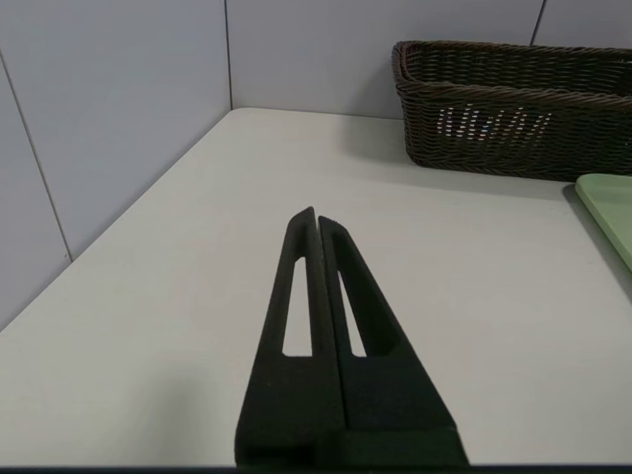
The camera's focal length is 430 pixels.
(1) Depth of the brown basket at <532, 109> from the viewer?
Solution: about 410 mm
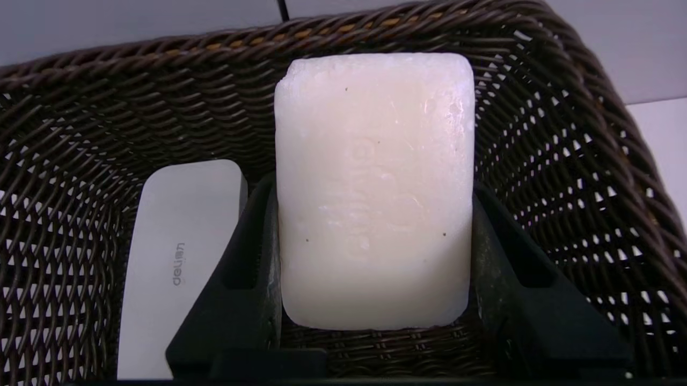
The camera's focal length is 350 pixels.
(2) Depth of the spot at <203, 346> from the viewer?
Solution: about 69 mm
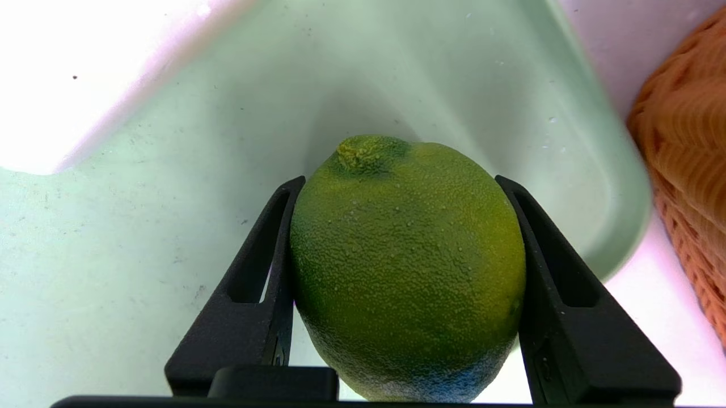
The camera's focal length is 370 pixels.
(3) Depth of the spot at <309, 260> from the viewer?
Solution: about 91 mm
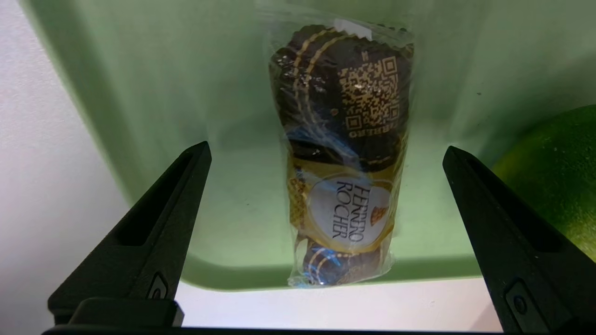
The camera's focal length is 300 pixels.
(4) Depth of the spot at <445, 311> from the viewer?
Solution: about 241 mm
